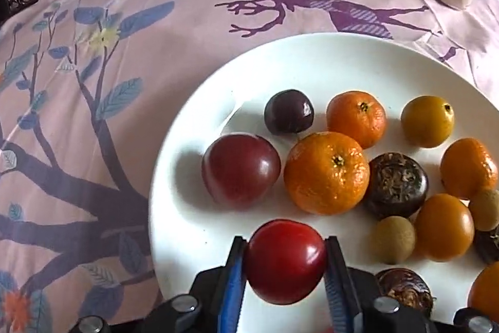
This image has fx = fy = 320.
Prompt: Suppose the picture is drawn on a screen starting at its bottom row. Which shows up first, the orange near <328, 168> or the red tomato near <284, 259>?
Response: the red tomato

Prompt: Reading the picture upward from its lower edge, which comes last, the red tomato near <284, 259> or the orange near <328, 168>?
Response: the orange

